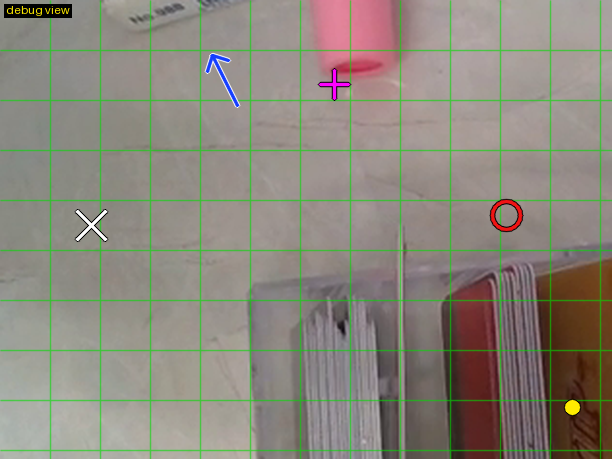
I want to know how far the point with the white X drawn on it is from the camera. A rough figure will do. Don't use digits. twenty-six centimetres
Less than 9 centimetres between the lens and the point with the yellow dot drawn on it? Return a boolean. false
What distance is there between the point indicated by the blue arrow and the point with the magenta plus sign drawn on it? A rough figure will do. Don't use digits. four centimetres
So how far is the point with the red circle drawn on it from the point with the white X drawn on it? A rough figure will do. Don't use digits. thirteen centimetres
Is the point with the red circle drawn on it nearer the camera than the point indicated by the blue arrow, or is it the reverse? the point with the red circle drawn on it
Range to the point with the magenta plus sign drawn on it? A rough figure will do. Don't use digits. twenty-three centimetres
